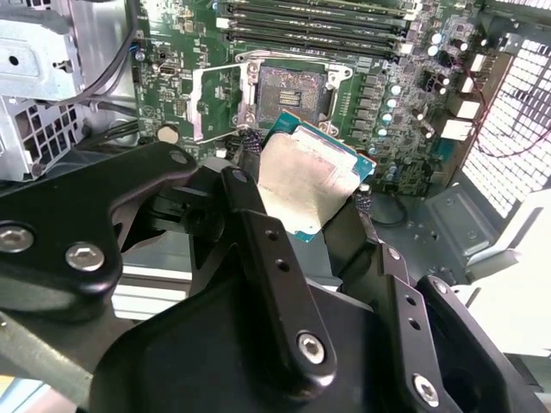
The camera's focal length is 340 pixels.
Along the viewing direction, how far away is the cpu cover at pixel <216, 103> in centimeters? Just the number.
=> 31.8
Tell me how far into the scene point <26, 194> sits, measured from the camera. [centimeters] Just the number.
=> 6.8
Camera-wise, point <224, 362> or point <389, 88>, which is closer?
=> point <224, 362>
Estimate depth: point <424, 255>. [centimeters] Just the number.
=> 29.2
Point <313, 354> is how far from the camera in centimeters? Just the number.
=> 6.2
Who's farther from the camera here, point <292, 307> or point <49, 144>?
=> point <49, 144>
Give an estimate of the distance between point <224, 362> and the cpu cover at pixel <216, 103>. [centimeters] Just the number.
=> 28.9
